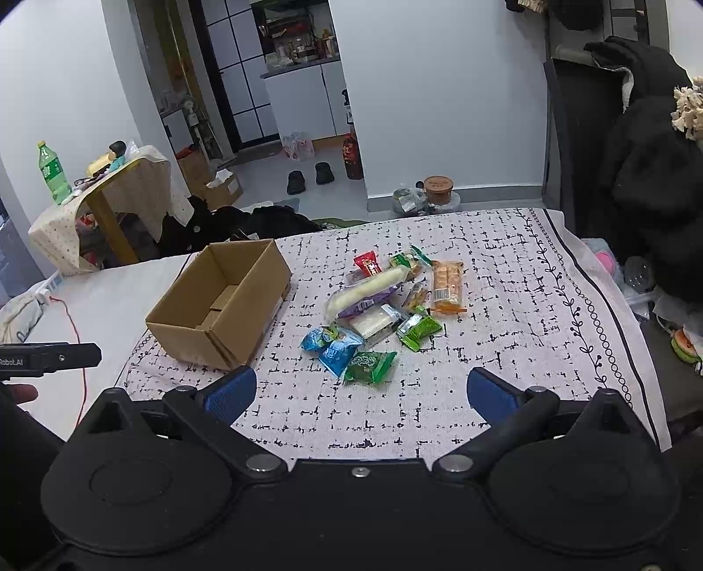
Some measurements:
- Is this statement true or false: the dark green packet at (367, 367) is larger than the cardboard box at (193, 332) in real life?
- False.
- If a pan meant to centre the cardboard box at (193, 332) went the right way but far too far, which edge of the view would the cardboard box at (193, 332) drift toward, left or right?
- Right.
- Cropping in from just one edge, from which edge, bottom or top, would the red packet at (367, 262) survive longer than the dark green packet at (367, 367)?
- Bottom.
